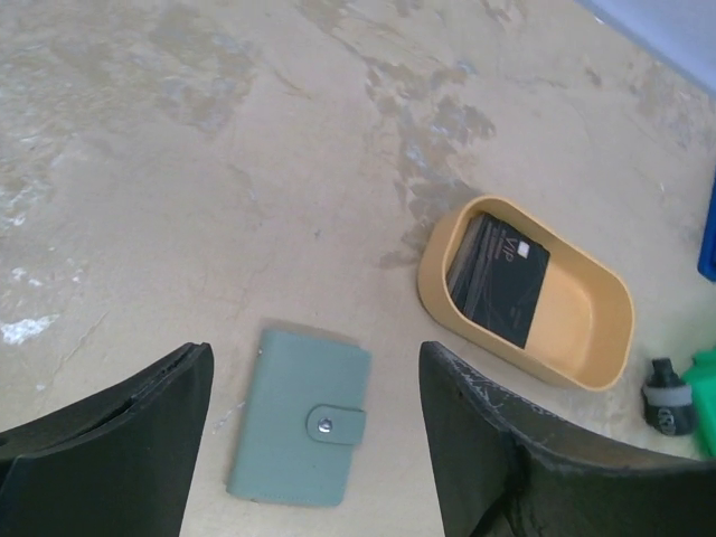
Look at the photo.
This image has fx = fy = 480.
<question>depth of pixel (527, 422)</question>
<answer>85 mm</answer>
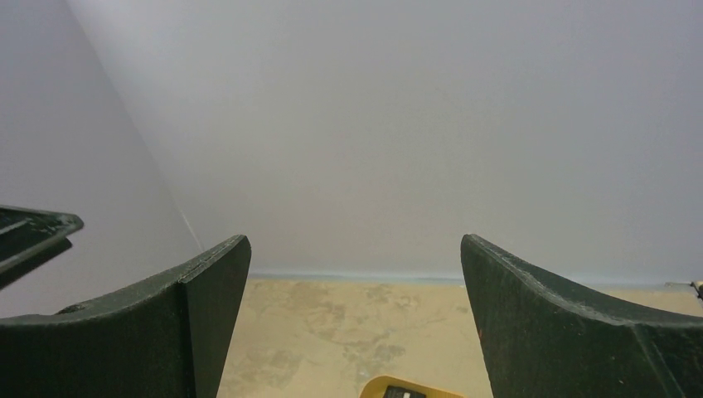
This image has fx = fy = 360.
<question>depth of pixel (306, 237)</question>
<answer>921 mm</answer>
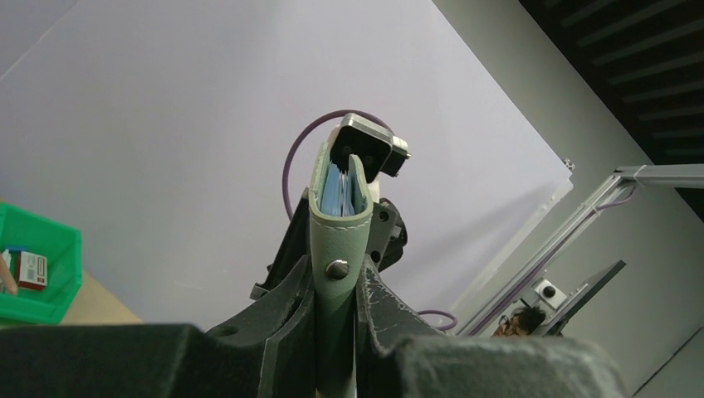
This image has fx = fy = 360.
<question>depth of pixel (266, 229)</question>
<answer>748 mm</answer>
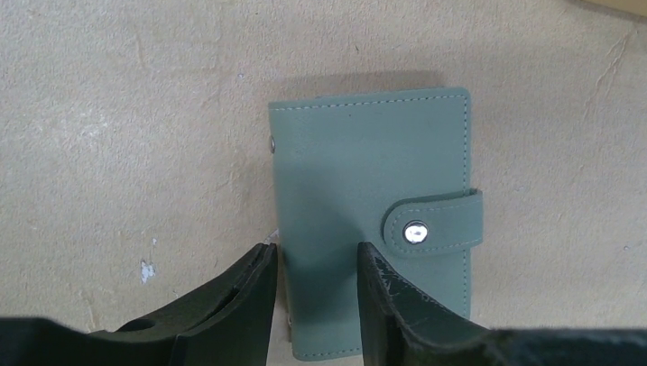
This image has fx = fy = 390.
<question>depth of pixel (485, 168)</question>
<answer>168 mm</answer>
